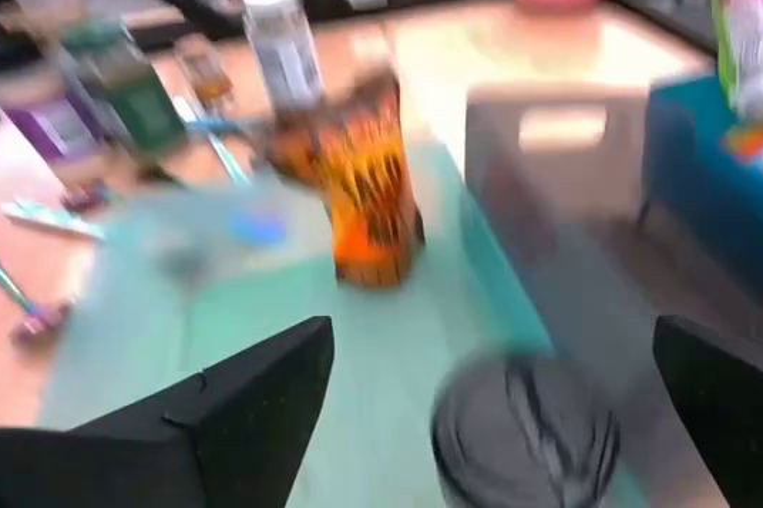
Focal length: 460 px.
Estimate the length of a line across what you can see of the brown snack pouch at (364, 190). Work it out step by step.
Real span ≈ 11.0 cm
Edges: (325, 103), (405, 278)
Span in pixels = √((405 − 325)² + (278 − 103)²) = 192 px
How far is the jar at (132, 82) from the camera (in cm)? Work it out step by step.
Real span ≈ 5.4 cm
Edges: (96, 107), (153, 69)
Span in pixels = √((153 − 96)² + (107 − 69)²) = 69 px
Depth = focal length × real span / span in pixels = 460 × 5.4 / 69 = 36.0 cm
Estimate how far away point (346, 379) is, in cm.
24.1
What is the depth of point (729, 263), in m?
0.257
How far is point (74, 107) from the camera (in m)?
0.366
